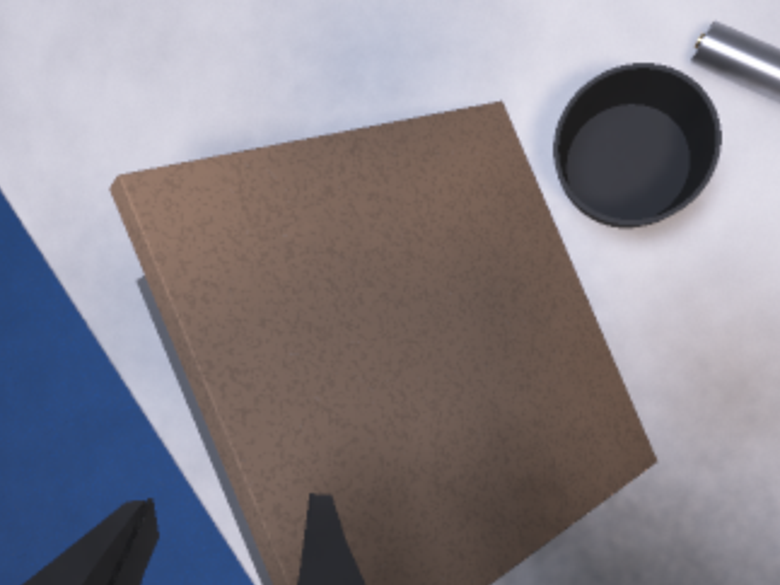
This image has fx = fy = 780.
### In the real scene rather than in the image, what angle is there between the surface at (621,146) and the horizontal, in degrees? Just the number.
0

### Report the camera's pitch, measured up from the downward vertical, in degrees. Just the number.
14

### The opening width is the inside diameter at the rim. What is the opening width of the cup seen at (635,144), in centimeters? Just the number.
4.3

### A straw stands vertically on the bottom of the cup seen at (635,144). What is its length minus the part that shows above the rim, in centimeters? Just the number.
4.4

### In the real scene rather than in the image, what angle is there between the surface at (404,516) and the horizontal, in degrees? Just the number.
52

